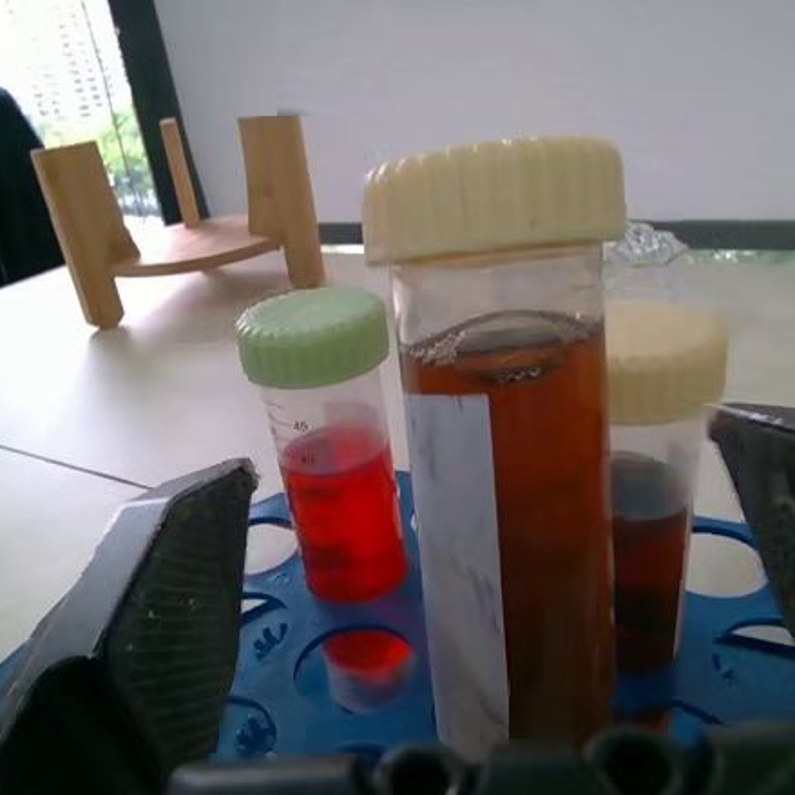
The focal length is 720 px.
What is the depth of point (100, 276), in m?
0.57
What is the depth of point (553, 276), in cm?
8.9
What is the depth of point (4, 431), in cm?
42.3
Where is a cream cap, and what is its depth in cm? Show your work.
Position in the image: (498, 194)
Opposite edges: (364, 209), (622, 182)
Size in pixels = sqrt((622 - 364)^2 + (209 - 182)^2) = 259 px
Physical size ≈ 3.2 cm
Distance = focal length * physical size / size in pixels = 720 * 3.2 / 259 = 8.9 cm
